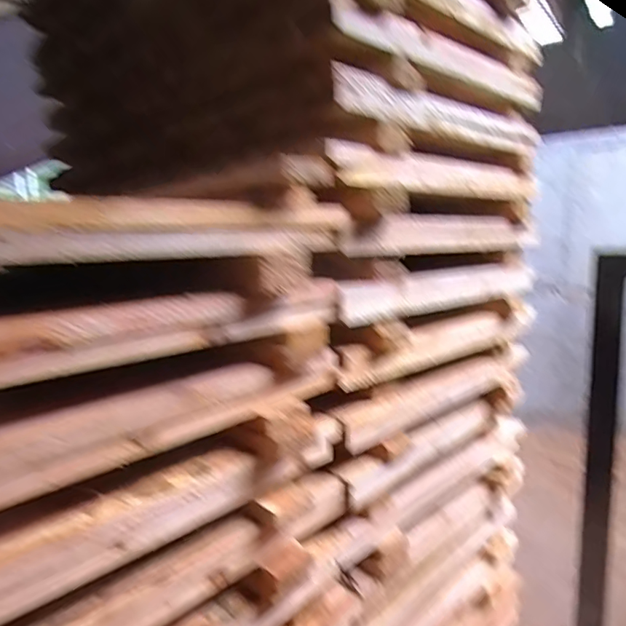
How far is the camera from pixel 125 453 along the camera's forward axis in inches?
14.41

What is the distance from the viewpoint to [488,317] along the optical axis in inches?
30.63

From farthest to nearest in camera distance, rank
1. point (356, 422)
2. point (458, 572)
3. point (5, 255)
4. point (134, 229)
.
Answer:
point (458, 572) → point (356, 422) → point (134, 229) → point (5, 255)

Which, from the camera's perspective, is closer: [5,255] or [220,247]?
[5,255]

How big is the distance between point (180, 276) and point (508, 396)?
63.8cm

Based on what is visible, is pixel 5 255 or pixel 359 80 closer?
pixel 5 255

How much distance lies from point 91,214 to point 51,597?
0.866 ft

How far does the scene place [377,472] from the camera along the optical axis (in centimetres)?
60.6

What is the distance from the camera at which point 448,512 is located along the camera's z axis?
0.765 m

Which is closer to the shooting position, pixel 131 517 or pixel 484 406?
pixel 131 517

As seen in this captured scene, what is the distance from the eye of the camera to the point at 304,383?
501mm

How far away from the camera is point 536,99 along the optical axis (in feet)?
2.648

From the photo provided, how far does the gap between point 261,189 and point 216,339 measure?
0.528 feet

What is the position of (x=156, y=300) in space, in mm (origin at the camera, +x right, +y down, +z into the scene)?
(-124, -10, 385)

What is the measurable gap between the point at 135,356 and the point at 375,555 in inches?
16.85

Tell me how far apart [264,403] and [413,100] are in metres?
0.393

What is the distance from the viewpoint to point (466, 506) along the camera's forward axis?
2.628 ft

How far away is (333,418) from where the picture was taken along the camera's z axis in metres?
0.549

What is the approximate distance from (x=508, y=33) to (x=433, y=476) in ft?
2.195

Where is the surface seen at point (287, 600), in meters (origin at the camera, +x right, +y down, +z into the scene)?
(-0.026, 0.300, 0.510)

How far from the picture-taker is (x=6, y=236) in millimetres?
296

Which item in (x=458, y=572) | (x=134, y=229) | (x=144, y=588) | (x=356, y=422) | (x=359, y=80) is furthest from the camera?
(x=458, y=572)

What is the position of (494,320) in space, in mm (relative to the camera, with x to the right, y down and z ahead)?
(291, 12, 785)
